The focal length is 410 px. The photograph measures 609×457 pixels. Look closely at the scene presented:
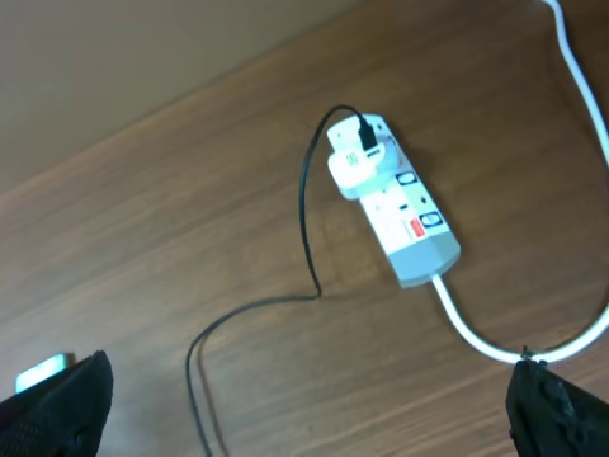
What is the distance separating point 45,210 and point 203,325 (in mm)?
341

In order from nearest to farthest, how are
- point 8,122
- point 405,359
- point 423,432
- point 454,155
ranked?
1. point 423,432
2. point 405,359
3. point 454,155
4. point 8,122

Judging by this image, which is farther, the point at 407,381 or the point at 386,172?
the point at 386,172

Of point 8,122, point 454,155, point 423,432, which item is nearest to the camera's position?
point 423,432

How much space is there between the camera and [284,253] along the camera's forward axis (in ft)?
1.49

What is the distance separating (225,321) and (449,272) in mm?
236

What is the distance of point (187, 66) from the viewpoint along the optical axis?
595 mm

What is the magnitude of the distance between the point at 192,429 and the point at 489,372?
0.920ft

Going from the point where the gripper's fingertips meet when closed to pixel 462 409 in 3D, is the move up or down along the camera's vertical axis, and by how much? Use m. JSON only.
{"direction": "down", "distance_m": 0.117}

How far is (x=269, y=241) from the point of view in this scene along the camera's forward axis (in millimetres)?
468

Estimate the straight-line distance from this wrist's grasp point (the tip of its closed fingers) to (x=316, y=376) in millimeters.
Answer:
310

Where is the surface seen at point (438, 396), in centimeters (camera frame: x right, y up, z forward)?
(11.5, -14.4, 34.9)

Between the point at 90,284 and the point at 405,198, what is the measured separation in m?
0.40

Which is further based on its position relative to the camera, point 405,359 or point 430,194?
point 430,194

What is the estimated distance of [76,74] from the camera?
54.9 cm

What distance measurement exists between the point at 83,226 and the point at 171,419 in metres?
0.30

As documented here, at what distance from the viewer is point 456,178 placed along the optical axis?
43.4cm

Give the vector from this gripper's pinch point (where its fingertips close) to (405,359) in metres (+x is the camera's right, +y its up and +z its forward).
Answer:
(0.090, -0.084, 0.275)

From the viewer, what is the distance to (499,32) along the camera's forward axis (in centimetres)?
50.5

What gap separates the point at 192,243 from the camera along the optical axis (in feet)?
1.64

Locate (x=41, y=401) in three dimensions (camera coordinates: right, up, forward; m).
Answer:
(-0.045, -0.030, 0.071)

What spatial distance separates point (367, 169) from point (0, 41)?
46.0 centimetres

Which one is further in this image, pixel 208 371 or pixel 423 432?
pixel 208 371

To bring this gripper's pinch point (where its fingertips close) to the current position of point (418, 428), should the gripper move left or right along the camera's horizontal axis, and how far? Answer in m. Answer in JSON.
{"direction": "right", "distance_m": 0.095}

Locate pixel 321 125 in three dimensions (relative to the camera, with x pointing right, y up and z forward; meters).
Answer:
(0.022, 0.131, 0.521)

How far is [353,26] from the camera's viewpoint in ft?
1.93

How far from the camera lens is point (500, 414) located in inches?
13.02
